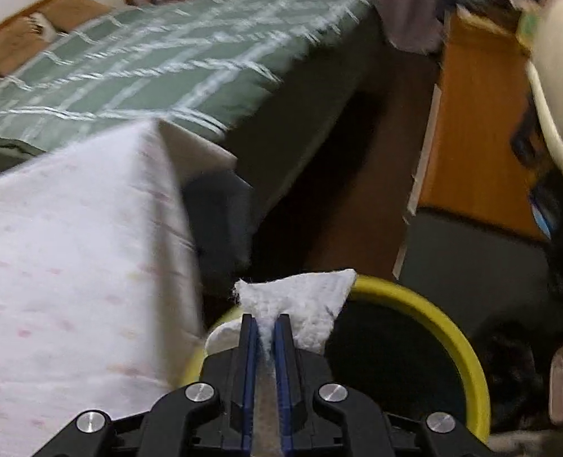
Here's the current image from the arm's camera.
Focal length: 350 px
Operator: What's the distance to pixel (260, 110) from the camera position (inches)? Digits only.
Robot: 34
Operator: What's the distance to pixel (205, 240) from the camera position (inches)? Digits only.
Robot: 23
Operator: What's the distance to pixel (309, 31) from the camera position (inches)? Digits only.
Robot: 42
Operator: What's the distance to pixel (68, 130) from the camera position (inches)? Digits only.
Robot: 35
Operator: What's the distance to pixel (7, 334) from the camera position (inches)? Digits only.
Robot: 9
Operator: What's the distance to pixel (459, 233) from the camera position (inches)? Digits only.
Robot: 20
